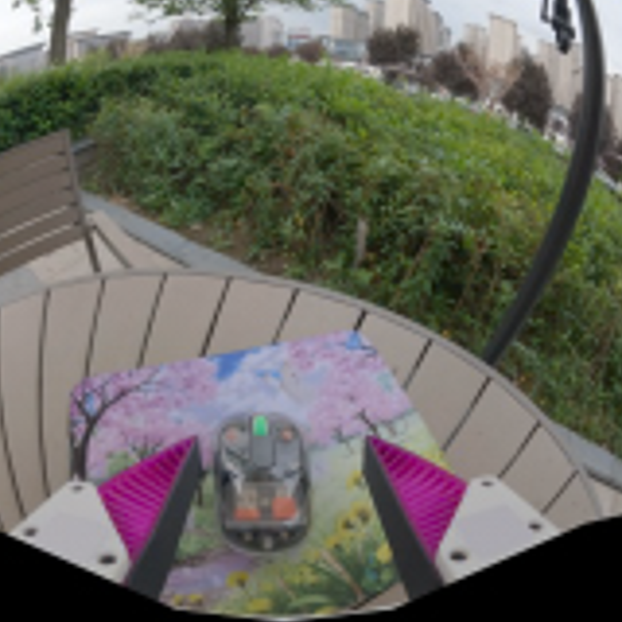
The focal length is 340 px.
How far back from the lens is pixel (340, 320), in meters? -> 0.339
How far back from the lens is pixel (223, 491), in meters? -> 0.188
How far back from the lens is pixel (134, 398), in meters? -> 0.232
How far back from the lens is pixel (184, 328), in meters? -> 0.301
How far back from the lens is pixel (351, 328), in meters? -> 0.332
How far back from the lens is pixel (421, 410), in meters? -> 0.270
